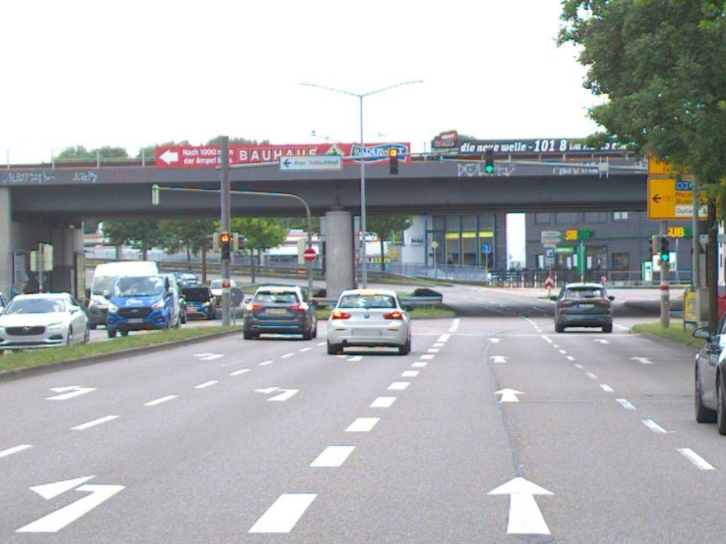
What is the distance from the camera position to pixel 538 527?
17.4 metres

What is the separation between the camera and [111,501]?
19.3m

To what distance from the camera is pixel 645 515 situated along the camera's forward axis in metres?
18.5

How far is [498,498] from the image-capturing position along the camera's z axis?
19572 mm
